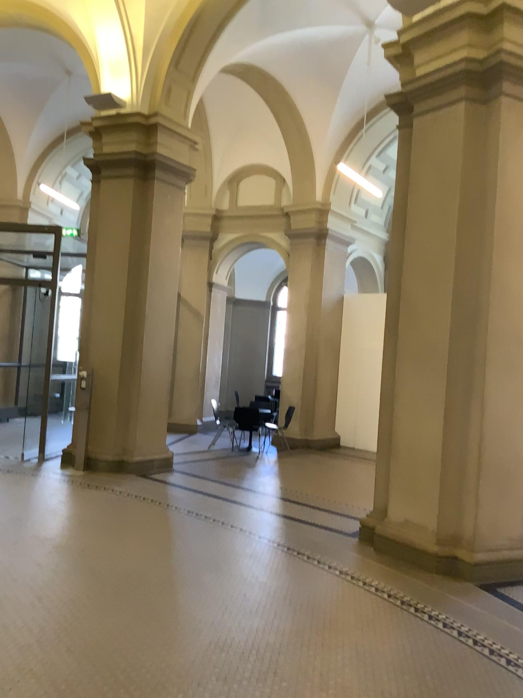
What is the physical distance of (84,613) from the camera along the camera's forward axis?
11.4 ft

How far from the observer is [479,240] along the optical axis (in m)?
4.82

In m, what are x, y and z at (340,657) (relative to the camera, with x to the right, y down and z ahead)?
(0.44, 1.75, 3.21)

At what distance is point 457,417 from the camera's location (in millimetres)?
4820

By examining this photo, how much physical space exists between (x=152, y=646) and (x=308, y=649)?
865 mm

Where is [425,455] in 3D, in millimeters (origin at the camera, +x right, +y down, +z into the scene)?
(1401, 970, 4941)

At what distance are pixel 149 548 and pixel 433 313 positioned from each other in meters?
3.06

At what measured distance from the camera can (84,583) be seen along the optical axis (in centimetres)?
392

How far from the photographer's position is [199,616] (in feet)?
11.7

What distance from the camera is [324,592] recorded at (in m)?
4.11

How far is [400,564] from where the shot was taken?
188 inches

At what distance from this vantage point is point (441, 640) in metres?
3.50

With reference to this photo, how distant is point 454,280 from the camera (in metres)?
4.92

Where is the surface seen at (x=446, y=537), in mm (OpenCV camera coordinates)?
(1553, 1630, 4836)
